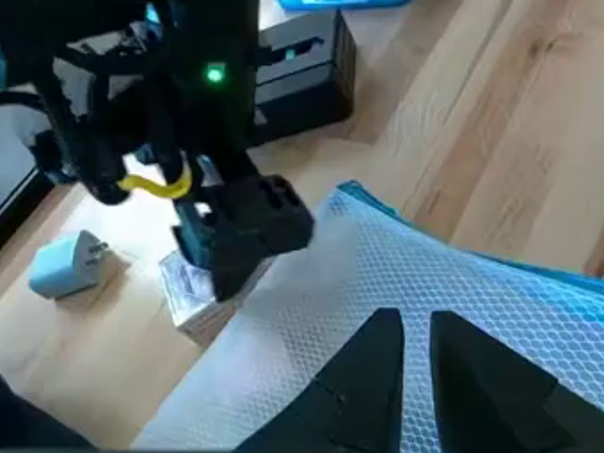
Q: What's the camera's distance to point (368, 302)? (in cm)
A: I'd estimate 30 cm.
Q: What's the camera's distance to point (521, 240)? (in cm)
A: I'd estimate 31 cm.
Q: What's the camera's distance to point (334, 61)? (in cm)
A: I'd estimate 43 cm.
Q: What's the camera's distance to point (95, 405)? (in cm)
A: I'd estimate 38 cm.
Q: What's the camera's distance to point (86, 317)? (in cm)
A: I'd estimate 44 cm.
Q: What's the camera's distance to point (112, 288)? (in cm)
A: I'd estimate 45 cm.
